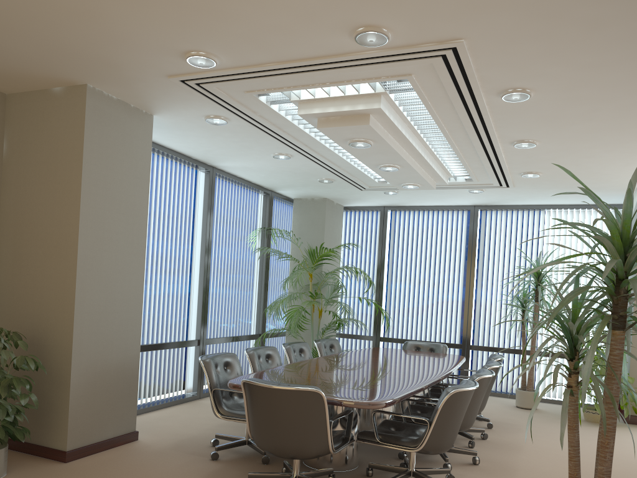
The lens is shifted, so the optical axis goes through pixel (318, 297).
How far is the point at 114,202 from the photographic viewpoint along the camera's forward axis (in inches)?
186

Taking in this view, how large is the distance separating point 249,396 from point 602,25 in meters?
3.11

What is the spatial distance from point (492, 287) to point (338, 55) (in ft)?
20.1

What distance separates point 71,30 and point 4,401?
2608mm

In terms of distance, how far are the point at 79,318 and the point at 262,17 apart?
274 centimetres

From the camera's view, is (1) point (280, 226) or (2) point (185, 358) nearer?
(2) point (185, 358)

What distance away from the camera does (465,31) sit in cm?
317

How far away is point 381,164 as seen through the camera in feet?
18.8

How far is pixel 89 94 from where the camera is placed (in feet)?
14.5

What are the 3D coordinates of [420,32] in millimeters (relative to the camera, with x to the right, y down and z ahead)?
(596, -1554, 3214)

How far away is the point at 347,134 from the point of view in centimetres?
473

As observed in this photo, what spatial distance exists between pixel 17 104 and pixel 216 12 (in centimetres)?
255

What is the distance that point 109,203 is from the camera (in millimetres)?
4683

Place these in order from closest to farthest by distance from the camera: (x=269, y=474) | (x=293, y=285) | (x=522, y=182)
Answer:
(x=269, y=474)
(x=522, y=182)
(x=293, y=285)

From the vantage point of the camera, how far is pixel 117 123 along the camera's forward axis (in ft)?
15.4

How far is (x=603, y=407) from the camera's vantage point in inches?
76.2

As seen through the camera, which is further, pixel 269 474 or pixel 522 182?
pixel 522 182

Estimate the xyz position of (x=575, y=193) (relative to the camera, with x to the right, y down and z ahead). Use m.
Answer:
(0.98, -0.40, 2.10)

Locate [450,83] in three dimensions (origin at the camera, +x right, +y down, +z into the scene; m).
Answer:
(0.94, -1.53, 3.92)

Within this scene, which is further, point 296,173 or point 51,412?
point 296,173

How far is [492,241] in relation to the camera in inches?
349

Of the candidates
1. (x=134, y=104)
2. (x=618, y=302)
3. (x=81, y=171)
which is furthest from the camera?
(x=134, y=104)

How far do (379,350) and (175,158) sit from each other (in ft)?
11.7
